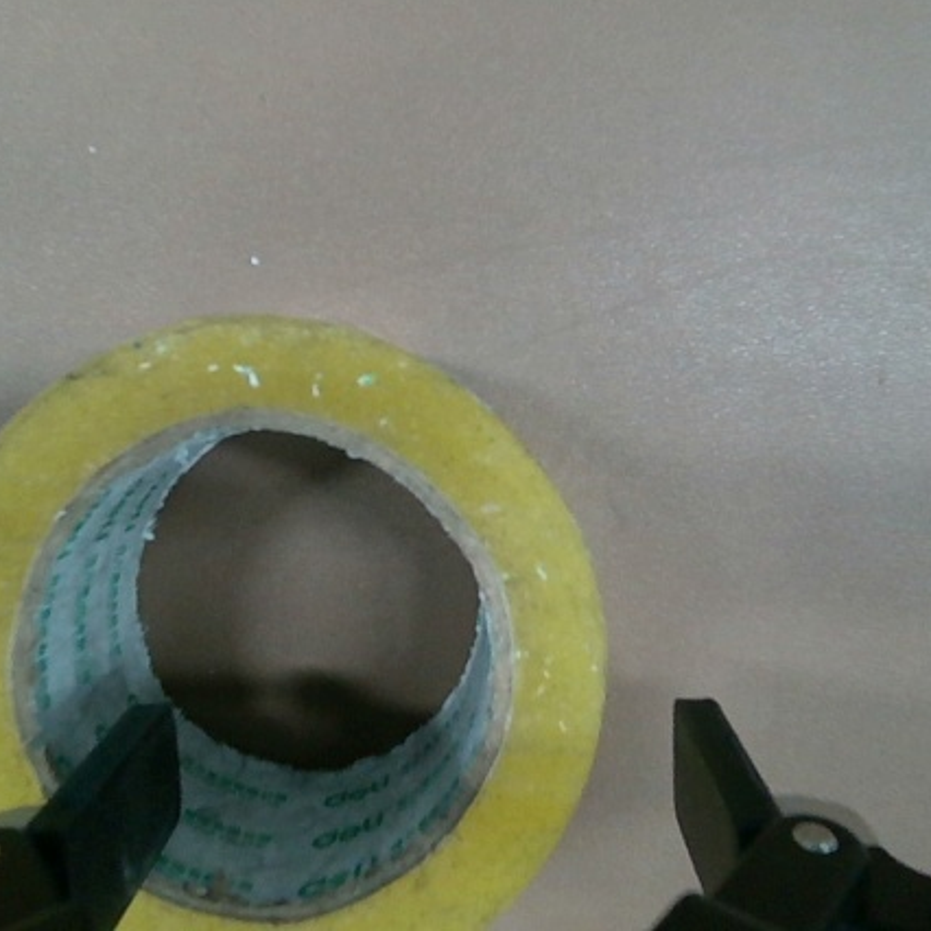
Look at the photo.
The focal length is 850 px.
What's the distance between the gripper's fingertips and the tape?
(a) 1.0 inches
(b) 0.5 inches
(c) 0.3 inches
(d) 1.9 inches
a
